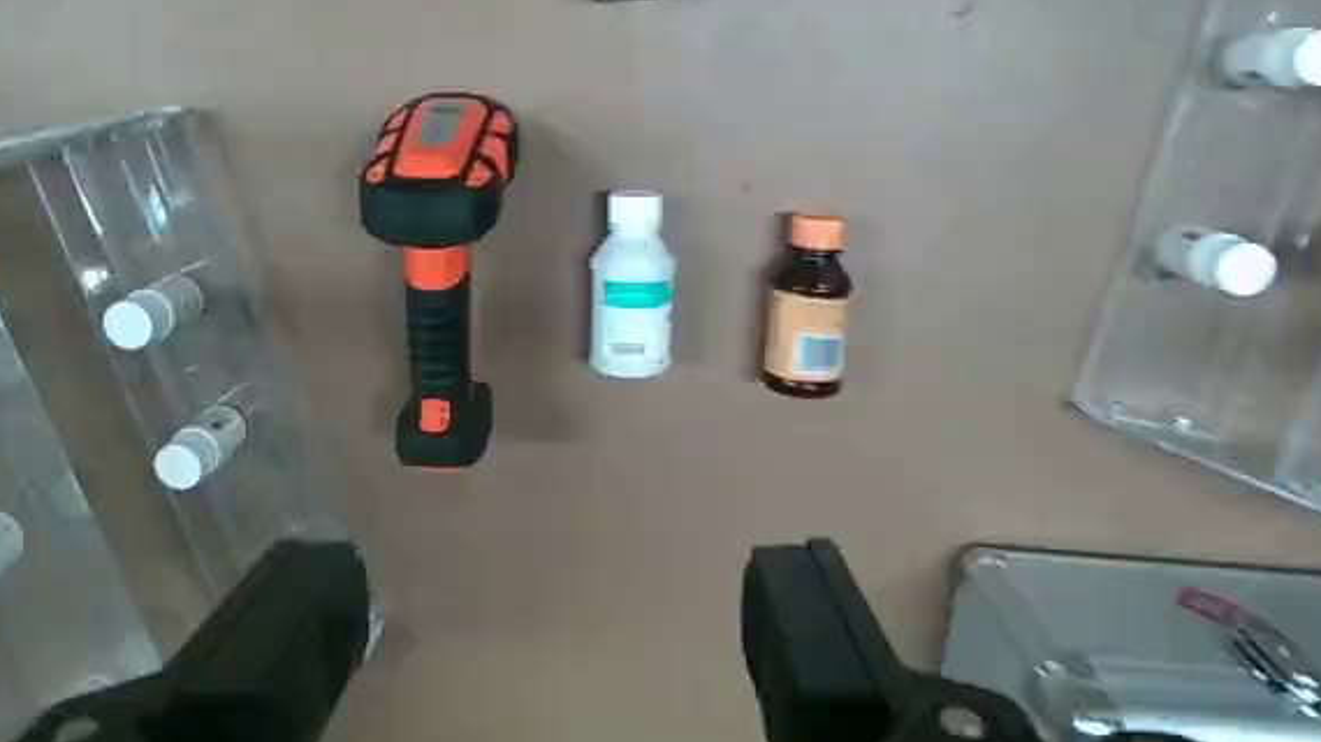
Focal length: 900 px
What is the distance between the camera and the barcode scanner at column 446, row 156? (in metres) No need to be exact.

0.44

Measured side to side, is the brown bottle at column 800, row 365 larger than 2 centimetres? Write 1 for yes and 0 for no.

1

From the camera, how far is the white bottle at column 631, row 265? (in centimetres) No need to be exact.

48

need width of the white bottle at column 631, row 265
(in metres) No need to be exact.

0.04

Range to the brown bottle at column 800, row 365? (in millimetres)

487

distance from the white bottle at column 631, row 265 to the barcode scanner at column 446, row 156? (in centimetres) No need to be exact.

11

